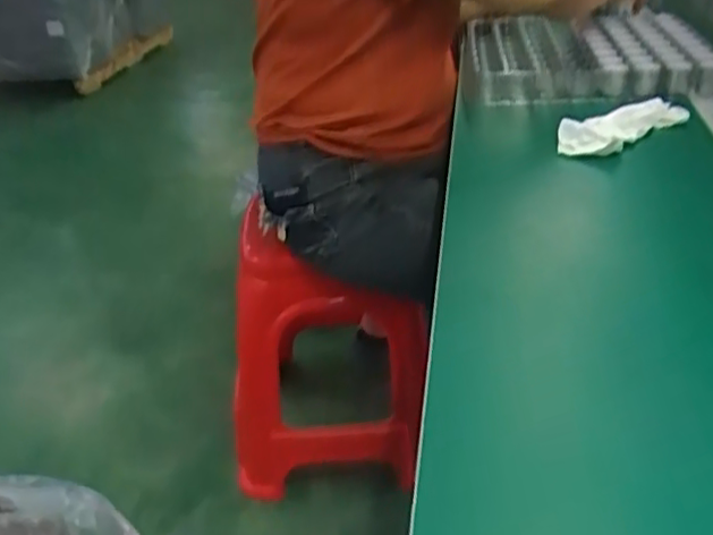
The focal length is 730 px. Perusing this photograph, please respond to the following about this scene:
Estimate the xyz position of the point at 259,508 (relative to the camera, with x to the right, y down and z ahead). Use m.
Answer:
(-0.176, 0.435, 1.324)

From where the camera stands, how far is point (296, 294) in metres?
1.202

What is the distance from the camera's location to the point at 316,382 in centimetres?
147.8

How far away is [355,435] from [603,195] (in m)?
0.685

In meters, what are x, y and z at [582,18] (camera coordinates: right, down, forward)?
(0.329, -0.363, 1.067)

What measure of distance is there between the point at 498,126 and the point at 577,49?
0.695 ft

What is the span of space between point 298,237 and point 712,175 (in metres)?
0.574

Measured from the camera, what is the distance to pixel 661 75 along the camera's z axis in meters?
0.919

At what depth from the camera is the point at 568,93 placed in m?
0.973

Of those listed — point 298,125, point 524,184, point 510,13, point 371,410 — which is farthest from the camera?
point 371,410

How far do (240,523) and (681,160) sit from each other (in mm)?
947

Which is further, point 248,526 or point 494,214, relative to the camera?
point 248,526

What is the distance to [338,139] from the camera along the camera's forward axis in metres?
1.013

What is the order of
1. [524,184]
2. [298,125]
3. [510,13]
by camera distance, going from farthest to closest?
[510,13], [298,125], [524,184]

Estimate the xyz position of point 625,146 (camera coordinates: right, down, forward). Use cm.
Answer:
(29.4, -13.2, 80.1)

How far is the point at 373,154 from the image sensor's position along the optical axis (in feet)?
3.418

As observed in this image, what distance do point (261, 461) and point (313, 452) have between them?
0.358 ft

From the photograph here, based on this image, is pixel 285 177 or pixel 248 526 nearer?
pixel 285 177

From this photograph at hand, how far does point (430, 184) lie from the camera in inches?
44.79

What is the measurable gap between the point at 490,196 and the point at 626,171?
0.146 metres

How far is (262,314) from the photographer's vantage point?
126.5 centimetres

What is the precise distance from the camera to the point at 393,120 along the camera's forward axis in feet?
3.302

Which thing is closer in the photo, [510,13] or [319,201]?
[319,201]
